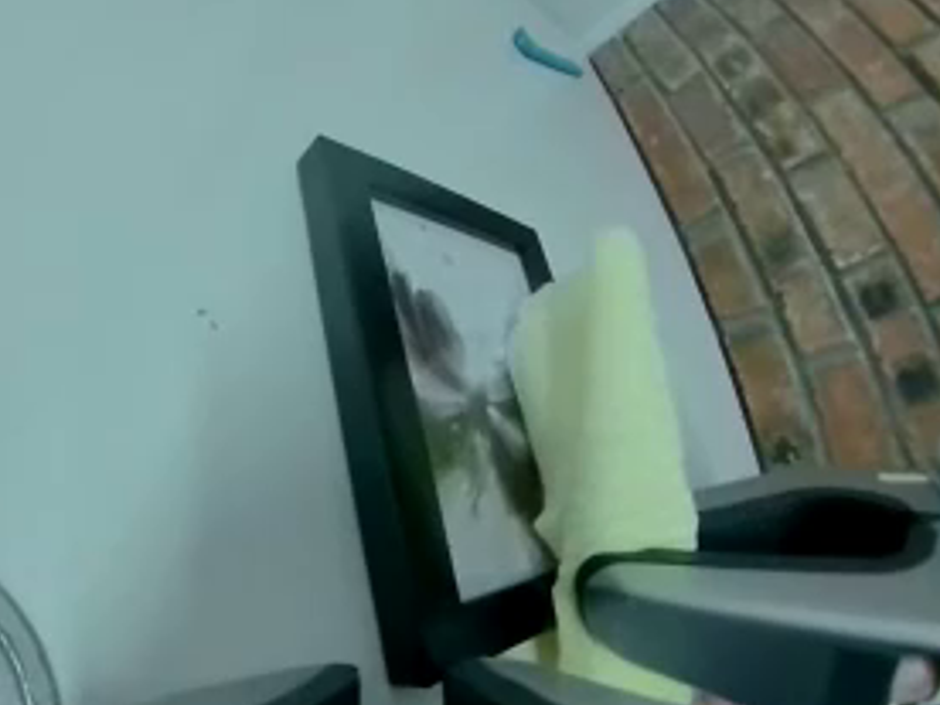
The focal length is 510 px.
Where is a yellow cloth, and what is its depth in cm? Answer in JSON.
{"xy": [590, 383], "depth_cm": 12.4}
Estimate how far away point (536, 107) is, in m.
0.34
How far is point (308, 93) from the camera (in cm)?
16.8
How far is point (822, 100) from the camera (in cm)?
37.7
